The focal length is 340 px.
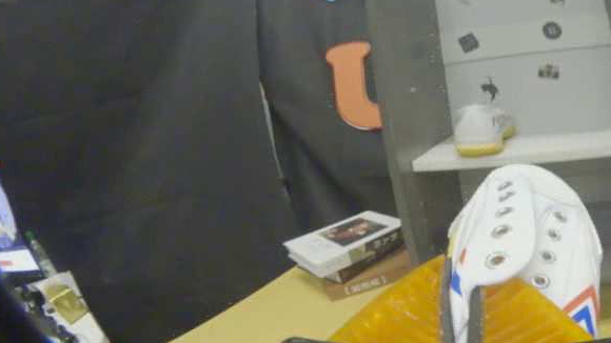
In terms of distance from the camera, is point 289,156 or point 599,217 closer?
point 599,217

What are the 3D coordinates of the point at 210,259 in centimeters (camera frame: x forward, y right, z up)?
(105.9, -33.0, -31.6)

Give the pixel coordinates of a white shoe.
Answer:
[529, 234]

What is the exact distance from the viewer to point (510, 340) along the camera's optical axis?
78 mm

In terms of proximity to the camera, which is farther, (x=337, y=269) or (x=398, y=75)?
(x=337, y=269)

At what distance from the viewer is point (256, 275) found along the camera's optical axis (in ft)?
3.71

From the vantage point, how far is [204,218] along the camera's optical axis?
1.06 metres

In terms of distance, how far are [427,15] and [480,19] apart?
115 mm

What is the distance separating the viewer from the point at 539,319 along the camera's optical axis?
0.271ft

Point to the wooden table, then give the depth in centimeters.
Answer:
[265, 339], 58.4 centimeters

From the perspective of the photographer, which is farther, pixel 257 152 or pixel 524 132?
pixel 257 152

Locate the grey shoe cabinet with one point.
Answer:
(392, 55)

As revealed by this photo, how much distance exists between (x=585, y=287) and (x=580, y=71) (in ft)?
1.91

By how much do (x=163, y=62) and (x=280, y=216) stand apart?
0.68 m

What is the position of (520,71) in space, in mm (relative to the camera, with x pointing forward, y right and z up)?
(520, 387, 215)

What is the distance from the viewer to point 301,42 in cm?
104.3

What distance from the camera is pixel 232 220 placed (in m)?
1.10

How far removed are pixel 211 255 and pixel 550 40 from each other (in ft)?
3.68

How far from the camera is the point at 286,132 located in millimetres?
1142

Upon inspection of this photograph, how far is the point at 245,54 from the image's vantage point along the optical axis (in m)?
1.12
